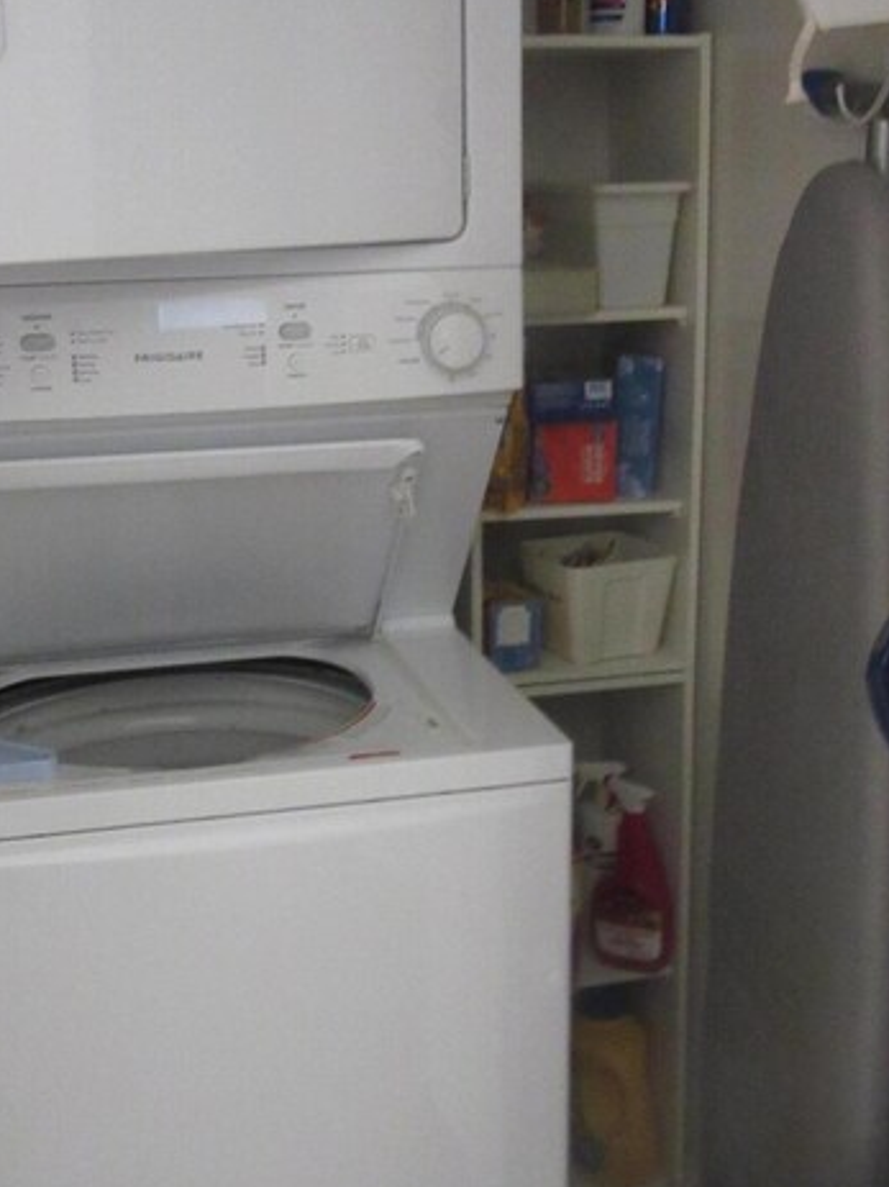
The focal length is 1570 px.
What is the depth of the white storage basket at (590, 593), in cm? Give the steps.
Endpoints: (522, 571), (677, 571)
True size ~ 26.4 cm
Size in the image = 677 - 522 = 155 px
Distance from the camera = focal length * true size / size in the image = 1570 * 26.4 / 155 = 267.4 cm
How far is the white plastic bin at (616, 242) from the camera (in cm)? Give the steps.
Endpoints: (524, 248), (677, 248)
True size ~ 24.8 cm
Size in the image = 677 - 524 = 153 px
Distance from the camera = focal length * true size / size in the image = 1570 * 24.8 / 153 = 254.5 cm
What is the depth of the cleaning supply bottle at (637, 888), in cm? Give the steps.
Endpoints: (632, 781), (631, 975)
True size ~ 34.2 cm
Size in the image = sqrt((632 - 631)**2 + (975 - 781)**2) = 194 px
Distance from the camera = focal length * true size / size in the image = 1570 * 34.2 / 194 = 276.8 cm
